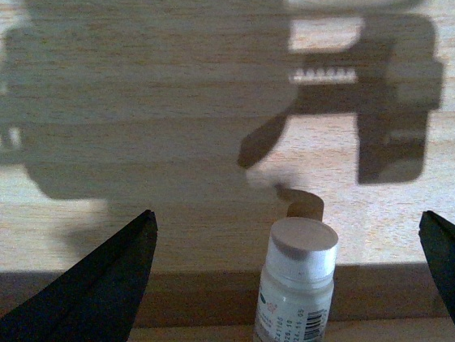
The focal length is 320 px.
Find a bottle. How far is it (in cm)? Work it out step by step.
Location: (298, 278)
Endpoints: (260, 277), (334, 285)
Size in the image = √((334 - 260)² + (285 - 277)²) = 74 px
Real size ≈ 2.8 cm
Distance from the camera = focal length · real size / size in the image = 320 · 2.8 / 74 = 12.1 cm
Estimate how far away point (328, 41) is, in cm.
11.7
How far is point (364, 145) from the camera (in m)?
0.129
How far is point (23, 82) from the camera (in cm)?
11.7
